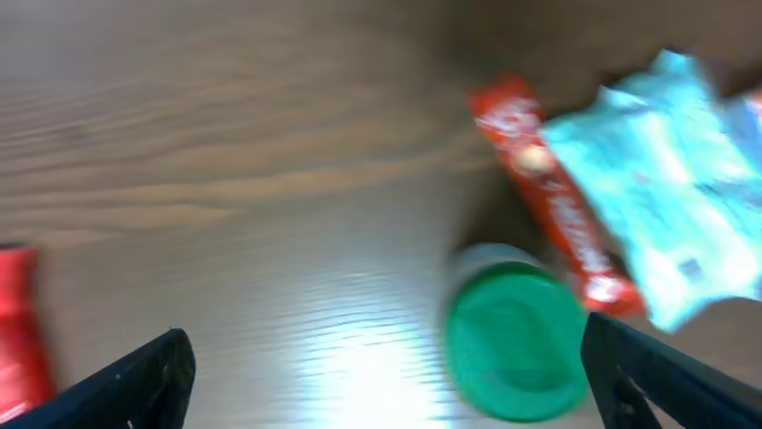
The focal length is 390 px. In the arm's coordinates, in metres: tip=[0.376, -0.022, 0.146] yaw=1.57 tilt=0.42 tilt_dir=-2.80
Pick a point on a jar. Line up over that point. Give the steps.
Jar: at (512, 349)
Where the gripper would land: (416, 259)
Gap right in the picture ~ 0.045 m
Gap up in the picture ~ -0.023 m
Picture right, in the arm's axes = (cos(yaw), sin(yaw)) = (cos(1.57), sin(1.57)) = (0.001, 1.000)
Picture up, in the arm's axes = (-sin(yaw), cos(yaw)) = (-1.000, 0.001)
Move = gap right * picture right + gap up * picture up = 0.045 * (0.001, 1.000) + (-0.023) * (-1.000, 0.001) = (0.023, 0.045) m
New position = tip + move = (0.376, -0.022) + (0.023, 0.045) = (0.399, 0.023) m
Distance to move = sqrt(0.023**2 + 0.045**2) = 0.051 m
Lined up before the move (within 0.02 m)? 0.051 >= 0.02, so no
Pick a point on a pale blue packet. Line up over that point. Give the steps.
Pale blue packet: at (667, 179)
Where the gripper would land: (416, 259)
Gap right in the picture ~ 0.140 m
Gap up in the picture ~ 0.050 m
Picture right, in the arm's axes = (cos(yaw), sin(yaw)) = (cos(1.57), sin(1.57)) = (0.001, 1.000)
Picture up, in the arm's axes = (-sin(yaw), cos(yaw)) = (-1.000, 0.001)
Move = gap right * picture right + gap up * picture up = 0.140 * (0.001, 1.000) + 0.050 * (-1.000, 0.001) = (-0.050, 0.140) m
New position = tip + move = (0.376, -0.022) + (-0.050, 0.140) = (0.326, 0.118) m
Distance to move = sqrt((-0.050)**2 + 0.140**2) = 0.149 m
Lined up before the move (within 0.02 m)? 0.149 >= 0.02, so no
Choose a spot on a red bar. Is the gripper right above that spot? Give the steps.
Red bar: at (548, 204)
Where the gripper would land: (416, 259)
Gap right in the picture ~ 0.078 m
Gap up in the picture ~ 0.036 m
Picture right, in the arm's axes = (cos(yaw), sin(yaw)) = (cos(1.57), sin(1.57)) = (0.001, 1.000)
Picture up, in the arm's axes = (-sin(yaw), cos(yaw)) = (-1.000, 0.001)
Move = gap right * picture right + gap up * picture up = 0.078 * (0.001, 1.000) + 0.036 * (-1.000, 0.001) = (-0.036, 0.078) m
New position = tip + move = (0.376, -0.022) + (-0.036, 0.078) = (0.340, 0.056) m
Distance to move = sqrt((-0.036)**2 + 0.078**2) = 0.086 m
Lined up (within 0.02 m)? 0.086 >= 0.02, so no
